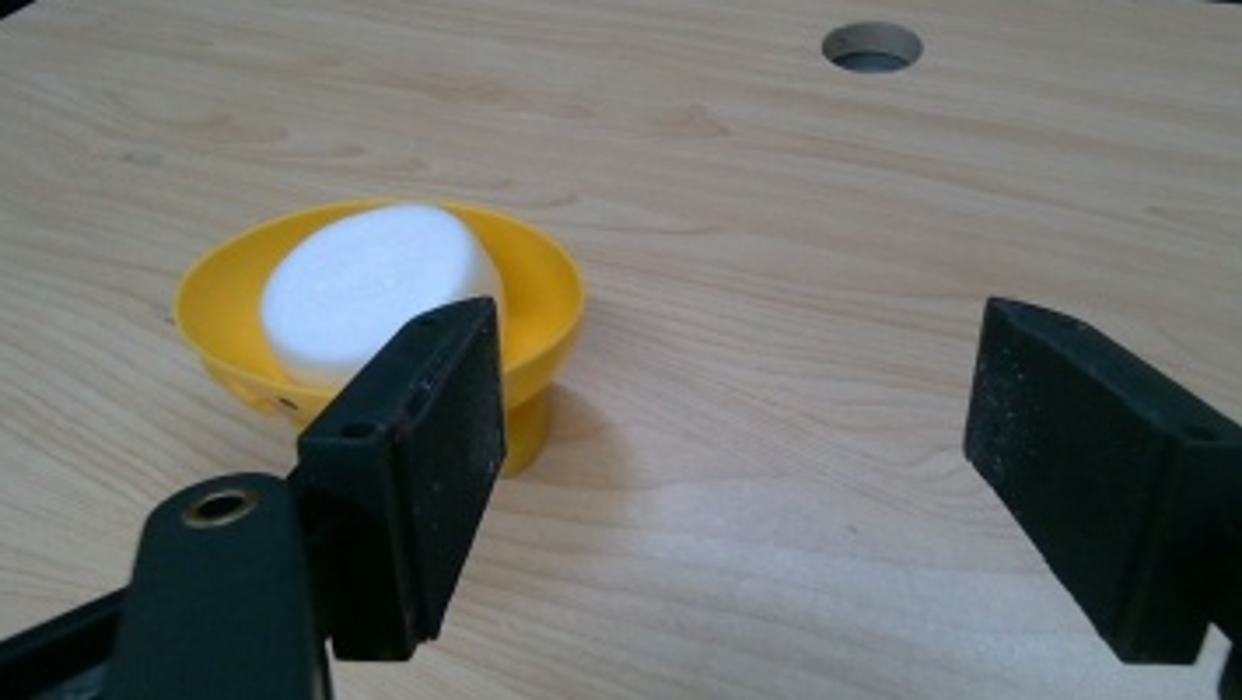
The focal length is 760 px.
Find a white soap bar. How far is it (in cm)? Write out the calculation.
Position in the image: (393, 260)
Opposite edges: (268, 339), (474, 235)
Size in the image = √((474 − 268)² + (339 − 235)²) = 231 px
Physical size ≈ 6.1 cm
Depth = focal length × physical size ÷ size in the image = 760 × 6.1 ÷ 231 = 20.1 cm
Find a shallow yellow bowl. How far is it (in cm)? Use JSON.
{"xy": [218, 295], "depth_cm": 23.2}
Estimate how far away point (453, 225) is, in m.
0.223
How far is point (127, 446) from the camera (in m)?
0.261
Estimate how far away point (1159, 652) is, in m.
0.074
